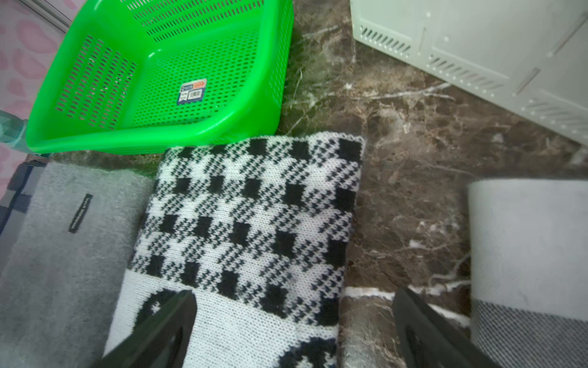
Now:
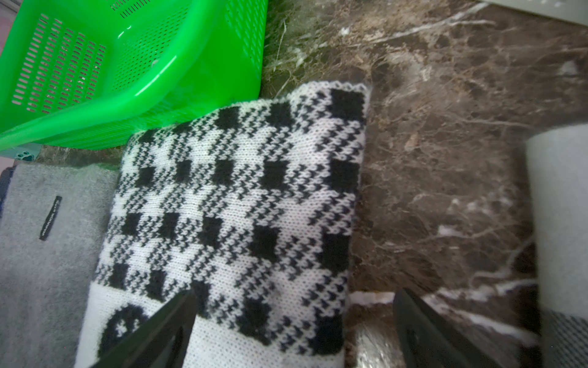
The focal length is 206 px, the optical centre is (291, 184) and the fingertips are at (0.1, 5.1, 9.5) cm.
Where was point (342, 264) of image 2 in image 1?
[341, 261]
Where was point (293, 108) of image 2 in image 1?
[310, 147]
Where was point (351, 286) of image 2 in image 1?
[345, 281]
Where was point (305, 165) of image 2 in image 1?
[318, 189]
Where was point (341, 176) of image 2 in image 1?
[343, 199]
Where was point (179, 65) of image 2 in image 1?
[233, 118]
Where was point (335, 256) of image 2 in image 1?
[336, 255]
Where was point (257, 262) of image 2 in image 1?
[278, 258]
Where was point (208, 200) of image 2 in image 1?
[238, 209]
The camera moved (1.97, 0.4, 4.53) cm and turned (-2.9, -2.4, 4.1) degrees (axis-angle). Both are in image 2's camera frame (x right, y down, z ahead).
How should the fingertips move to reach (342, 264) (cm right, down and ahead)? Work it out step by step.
Match in image 1: (341, 261)
Lens distortion: small, but non-square pixels can throw off triangulation
Estimated depth ≈ 10.6 cm
Right of the camera ≈ 2.6 cm
Down from the camera ≈ 3.8 cm
From the fingertips = (right, down, depth) - fingertips = (2.6, 3.8, 10.6) - (0.1, 5.1, 9.5) = (2.5, -1.3, 1.1) cm
Would the fingertips close on that exact spot? no
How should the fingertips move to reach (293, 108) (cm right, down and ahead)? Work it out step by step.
Match in image 1: (310, 147)
Lens distortion: small
With the camera's turn undone = (310, 147) rotated by (2.9, 2.4, -4.1) degrees = (316, 134)
Shift in y = 134 - 108 = 26 px
Pixels from centre = 134 - 184 = -50 px
Depth = (focal length × move down - pixels from centre × move ahead) / shift = (206 × 0.4 - (-50) × 4.53) / 26 = (82.4 - (-226.5)) / 26 = 308.9 / 26 = 11.9 cm
Right of the camera ≈ 0.1 cm
Down from the camera ≈ -4.1 cm
From the fingertips = (right, down, depth) - fingertips = (0.1, -4.1, 11.9) - (0.1, 5.1, 9.5) = (0.0, -9.2, 2.4) cm
Would the fingertips close on that exact spot? no
